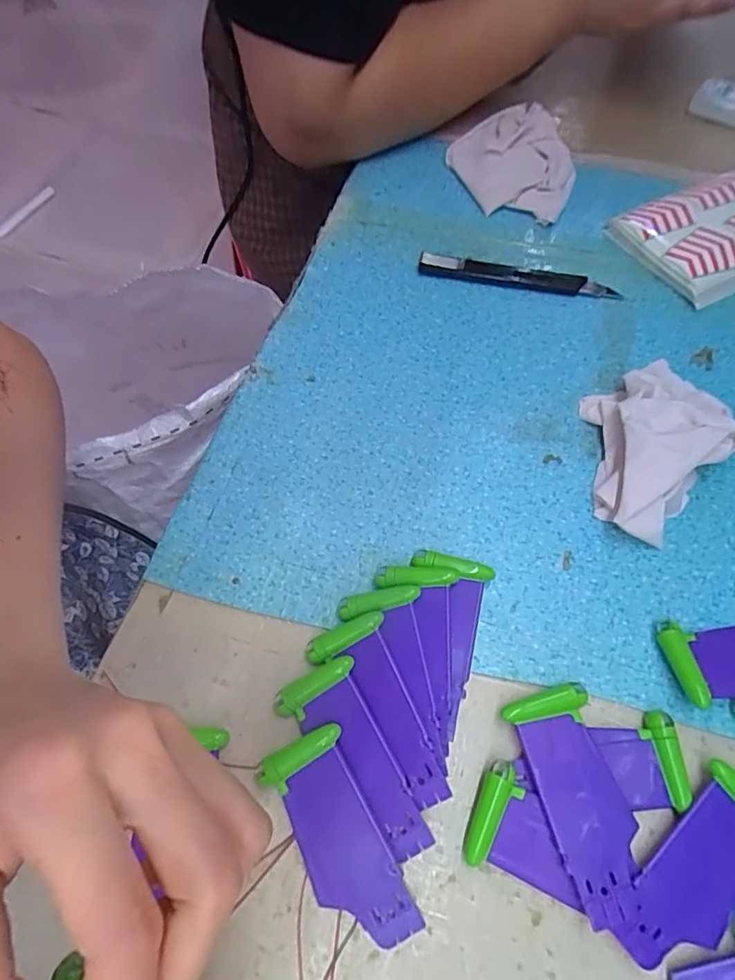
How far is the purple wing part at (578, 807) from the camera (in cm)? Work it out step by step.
Opposite edges: (538, 692), (633, 919)
Physical span across the line of sight: about 11.3 cm
Span in pixels = sqrt((633 - 538)^2 + (919 - 692)^2) = 246 px
Focal length: about 530 px
Depth = focal length * physical span / span in pixels = 530 * 11.3 / 246 = 24.3 cm
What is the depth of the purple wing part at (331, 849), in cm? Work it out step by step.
Opposite edges: (294, 740), (385, 949)
Physical span across the line of sight: about 10.2 cm
Span in pixels = sqrt((385 - 294)^2 + (949 - 740)^2) = 228 px
Depth = focal length * physical span / span in pixels = 530 * 10.2 / 228 = 23.7 cm
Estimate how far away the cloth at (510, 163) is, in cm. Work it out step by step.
Opposite edges: (446, 163), (573, 163)
Physical span across the line of sight: about 10.9 cm
Span in pixels = 573 - 446 = 127 px
Depth = focal length * physical span / span in pixels = 530 * 10.9 / 127 = 45.5 cm
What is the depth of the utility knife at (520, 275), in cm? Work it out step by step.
Opposite edges: (417, 264), (621, 295)
Physical span across the line of sight: about 15.3 cm
Span in pixels = sqrt((621 - 417)^2 + (295 - 264)^2) = 206 px
Depth = focal length * physical span / span in pixels = 530 * 15.3 / 206 = 39.4 cm
